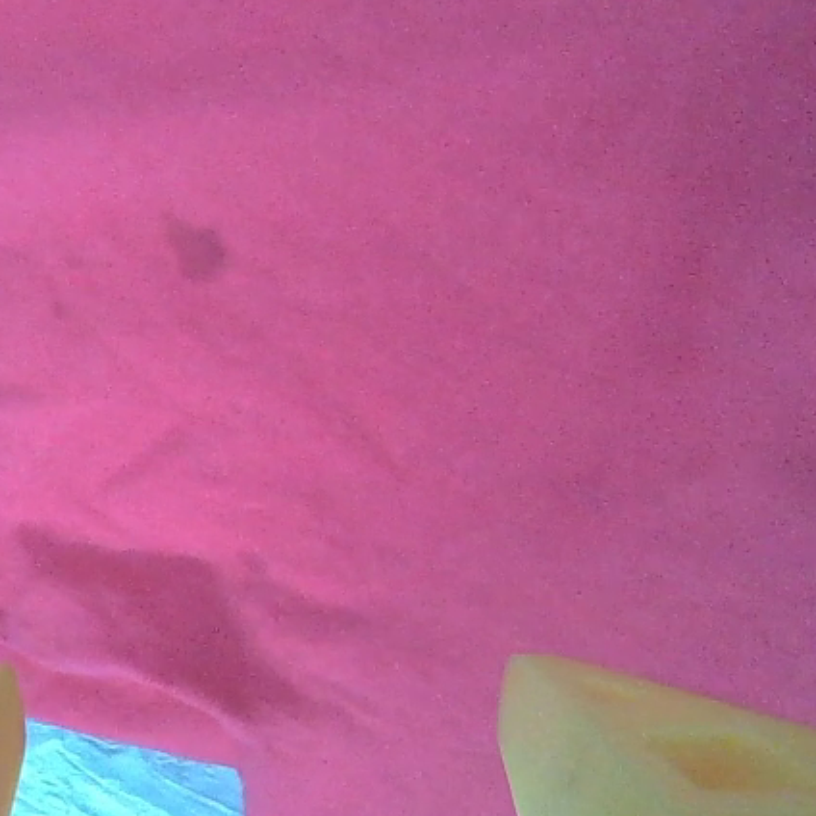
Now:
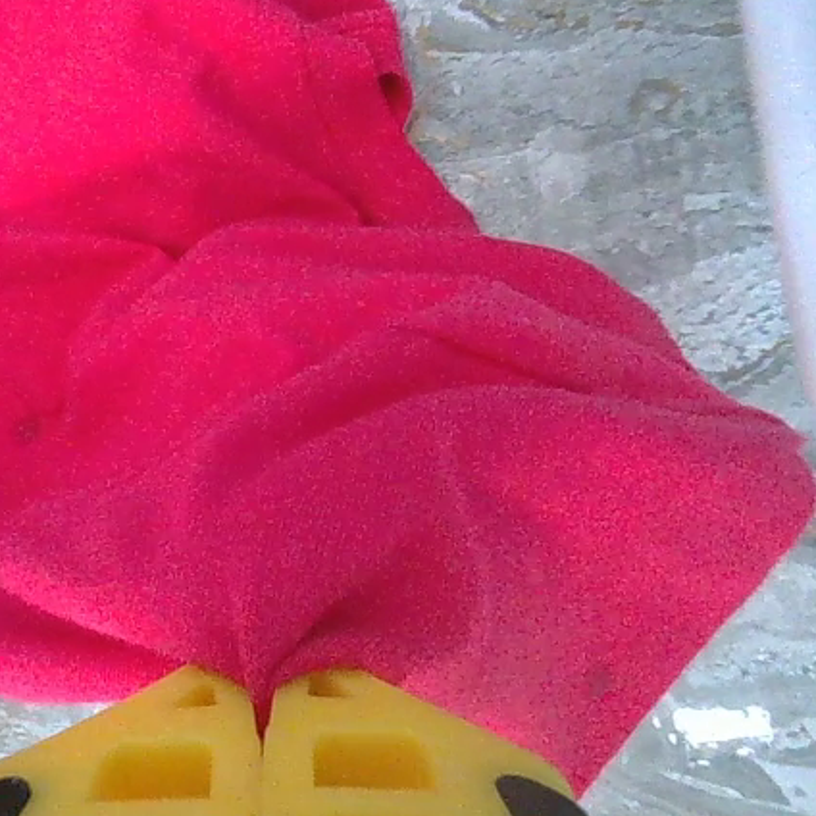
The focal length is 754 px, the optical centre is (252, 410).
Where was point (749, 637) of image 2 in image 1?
out of view
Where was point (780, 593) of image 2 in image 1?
out of view
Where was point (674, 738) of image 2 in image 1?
out of view
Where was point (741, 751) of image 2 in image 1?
out of view
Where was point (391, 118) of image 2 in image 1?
out of view
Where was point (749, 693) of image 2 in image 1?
out of view
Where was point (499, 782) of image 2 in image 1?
on the gripper
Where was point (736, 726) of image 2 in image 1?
out of view
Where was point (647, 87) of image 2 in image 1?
out of view
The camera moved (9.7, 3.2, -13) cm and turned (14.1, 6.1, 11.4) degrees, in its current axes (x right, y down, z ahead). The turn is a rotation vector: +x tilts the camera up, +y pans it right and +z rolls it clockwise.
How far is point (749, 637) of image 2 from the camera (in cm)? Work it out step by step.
Match in image 1: out of view, so can't triangulate
Depth ≈ 24.6 cm
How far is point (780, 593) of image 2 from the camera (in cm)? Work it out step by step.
Match in image 1: out of view, so can't triangulate
Depth ≈ 24.2 cm
